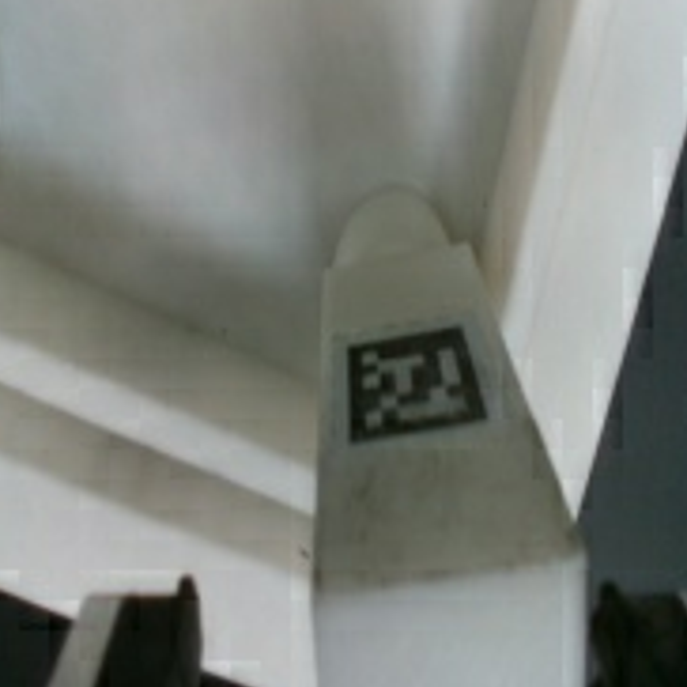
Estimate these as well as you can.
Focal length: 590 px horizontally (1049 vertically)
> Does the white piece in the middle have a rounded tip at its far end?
Yes, it's rounded.
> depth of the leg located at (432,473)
About 2.9 inches.
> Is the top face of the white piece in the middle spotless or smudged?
It is smudged, with some dark grime near its closer edge.
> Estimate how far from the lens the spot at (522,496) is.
About 2.7 inches.
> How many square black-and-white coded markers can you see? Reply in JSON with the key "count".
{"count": 1}
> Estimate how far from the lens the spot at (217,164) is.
About 5.7 inches.
